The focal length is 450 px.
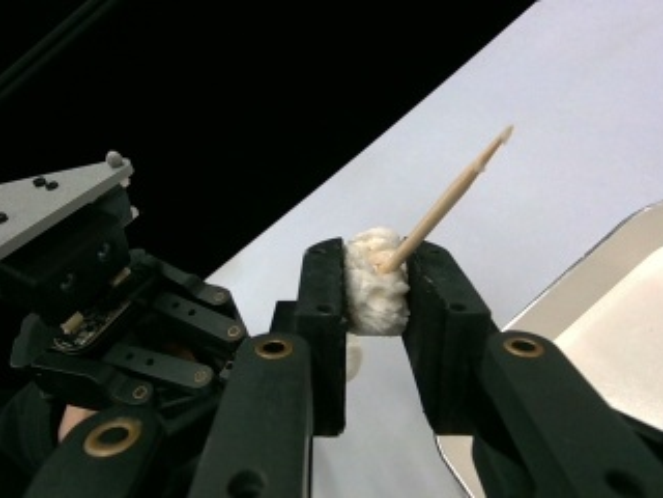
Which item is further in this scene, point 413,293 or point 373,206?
point 373,206

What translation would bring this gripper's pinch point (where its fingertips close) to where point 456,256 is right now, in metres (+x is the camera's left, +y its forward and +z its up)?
(-0.066, 0.160, 0.002)

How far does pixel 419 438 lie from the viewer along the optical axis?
198 mm

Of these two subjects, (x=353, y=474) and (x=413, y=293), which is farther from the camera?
(x=353, y=474)

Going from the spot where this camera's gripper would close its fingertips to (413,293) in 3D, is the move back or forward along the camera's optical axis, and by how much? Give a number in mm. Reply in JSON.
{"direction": "back", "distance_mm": 18}

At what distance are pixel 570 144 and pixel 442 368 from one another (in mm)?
257

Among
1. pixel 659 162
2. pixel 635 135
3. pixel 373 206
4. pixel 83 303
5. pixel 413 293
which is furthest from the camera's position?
pixel 373 206

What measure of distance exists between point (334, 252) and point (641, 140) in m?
0.230

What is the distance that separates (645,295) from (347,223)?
0.814 ft

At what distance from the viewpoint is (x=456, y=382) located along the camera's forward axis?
3.13 inches

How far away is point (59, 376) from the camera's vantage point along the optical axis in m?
0.185

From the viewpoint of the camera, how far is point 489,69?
0.448 metres

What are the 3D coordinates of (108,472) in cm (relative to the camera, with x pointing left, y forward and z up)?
(2.5, 5.1, -2.5)

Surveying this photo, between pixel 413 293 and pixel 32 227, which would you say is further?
pixel 32 227

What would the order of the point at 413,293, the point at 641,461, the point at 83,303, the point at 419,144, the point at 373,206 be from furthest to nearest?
the point at 419,144
the point at 373,206
the point at 83,303
the point at 413,293
the point at 641,461

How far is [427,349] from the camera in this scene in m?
0.085

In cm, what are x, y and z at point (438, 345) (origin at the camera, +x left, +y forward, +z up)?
(-1.9, 8.0, -1.7)

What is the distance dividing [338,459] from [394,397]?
1.57 inches

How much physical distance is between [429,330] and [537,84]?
0.352 metres

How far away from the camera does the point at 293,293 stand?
1.185 ft

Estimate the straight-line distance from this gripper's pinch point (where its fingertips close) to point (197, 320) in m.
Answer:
0.118

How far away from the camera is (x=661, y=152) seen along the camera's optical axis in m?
0.230

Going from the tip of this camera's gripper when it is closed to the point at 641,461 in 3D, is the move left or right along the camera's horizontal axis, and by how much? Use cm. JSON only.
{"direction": "right", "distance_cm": 2.5}

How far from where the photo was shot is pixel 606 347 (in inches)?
6.83

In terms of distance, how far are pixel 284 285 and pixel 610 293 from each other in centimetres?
24.7

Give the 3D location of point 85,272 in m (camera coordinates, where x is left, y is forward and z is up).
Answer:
(0.105, 0.192, -0.010)

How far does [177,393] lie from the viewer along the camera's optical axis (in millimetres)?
185
